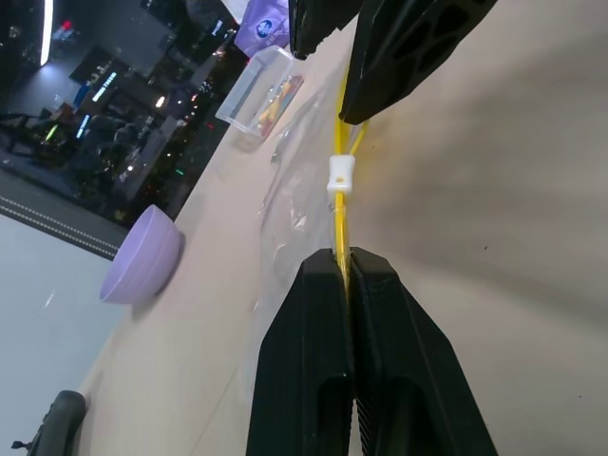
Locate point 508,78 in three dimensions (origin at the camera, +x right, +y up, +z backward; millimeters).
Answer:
(92, 68, -167)

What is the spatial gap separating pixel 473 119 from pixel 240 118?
1.399ft

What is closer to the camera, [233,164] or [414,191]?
[414,191]

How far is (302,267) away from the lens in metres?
0.084

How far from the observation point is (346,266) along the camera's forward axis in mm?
86

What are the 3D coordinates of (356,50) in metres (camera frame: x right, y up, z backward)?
(0.014, 0.048, -0.100)

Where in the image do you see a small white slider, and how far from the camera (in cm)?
(339, 173), 11.1 cm

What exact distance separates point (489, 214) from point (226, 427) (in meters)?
0.182

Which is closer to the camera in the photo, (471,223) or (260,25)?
(471,223)

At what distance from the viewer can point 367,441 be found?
67 millimetres

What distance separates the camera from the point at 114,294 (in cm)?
39.7

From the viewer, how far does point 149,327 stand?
1.444 ft

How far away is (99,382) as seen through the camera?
0.498 meters

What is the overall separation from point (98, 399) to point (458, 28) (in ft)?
1.785

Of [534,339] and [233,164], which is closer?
[534,339]

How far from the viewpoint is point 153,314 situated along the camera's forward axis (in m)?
0.452

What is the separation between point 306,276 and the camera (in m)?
0.079

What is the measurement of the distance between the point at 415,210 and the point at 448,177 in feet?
0.068
